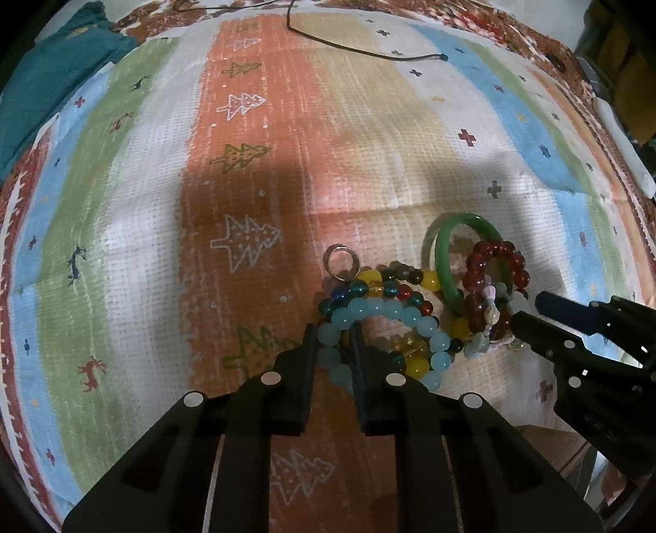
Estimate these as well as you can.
Which is farther from the spot the photo was taken from, the striped cloth seen at <135, 254> or the point at <323, 108>? Reply in plain English.
Looks like the point at <323, 108>.
Which one is farther, camera-wise: the point at <461, 296> or the point at <418, 153>? Reply in plain English.
It would be the point at <418, 153>.
Which is closest to the camera between the point at <264, 149> and the point at <385, 483>? Reply in plain English.
I'd say the point at <385, 483>.
How far away does the point at <294, 235> sit from the point where this was shot? Answer in centimetres. Reply in plain English.
It's about 14 cm away.
